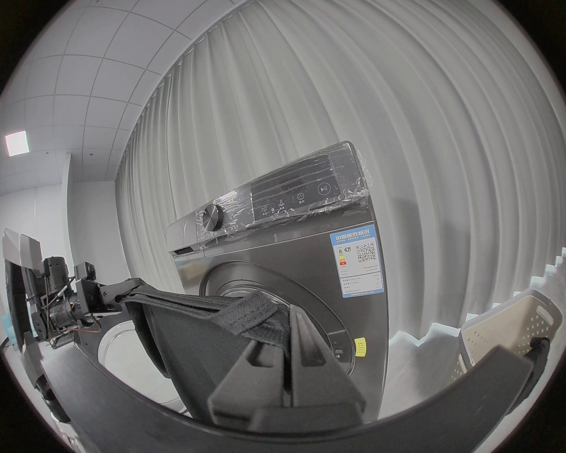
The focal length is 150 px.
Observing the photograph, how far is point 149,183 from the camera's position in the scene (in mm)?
1305

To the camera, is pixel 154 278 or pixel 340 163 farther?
pixel 154 278

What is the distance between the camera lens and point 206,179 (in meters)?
0.89

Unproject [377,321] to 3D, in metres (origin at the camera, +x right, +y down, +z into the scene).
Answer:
(0.162, 0.164, 0.214)

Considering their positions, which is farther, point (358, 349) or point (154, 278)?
point (154, 278)

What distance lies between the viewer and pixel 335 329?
254mm

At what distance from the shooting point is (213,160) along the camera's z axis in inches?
35.19

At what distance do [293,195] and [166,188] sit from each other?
1408mm

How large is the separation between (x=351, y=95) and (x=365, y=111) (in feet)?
0.36

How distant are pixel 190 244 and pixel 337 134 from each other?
26.10 inches

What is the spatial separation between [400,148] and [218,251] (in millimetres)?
712

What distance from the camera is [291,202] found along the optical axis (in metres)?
0.24

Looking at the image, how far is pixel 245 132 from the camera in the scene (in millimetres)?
800

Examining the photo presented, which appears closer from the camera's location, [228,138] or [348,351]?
[348,351]

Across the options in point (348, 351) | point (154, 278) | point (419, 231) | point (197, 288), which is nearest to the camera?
point (348, 351)

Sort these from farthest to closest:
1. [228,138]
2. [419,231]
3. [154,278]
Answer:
[154,278]
[228,138]
[419,231]

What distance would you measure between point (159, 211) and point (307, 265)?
1.61 m

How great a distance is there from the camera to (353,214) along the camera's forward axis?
0.21m

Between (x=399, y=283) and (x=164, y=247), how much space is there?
6.185ft

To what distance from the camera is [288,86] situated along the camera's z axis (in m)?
0.64

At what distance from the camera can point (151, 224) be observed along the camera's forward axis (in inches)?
54.36

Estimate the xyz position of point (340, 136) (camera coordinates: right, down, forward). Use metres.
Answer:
(0.233, -0.372, 0.553)

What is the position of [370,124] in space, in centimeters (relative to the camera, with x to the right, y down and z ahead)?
(37.6, -44.2, 52.9)
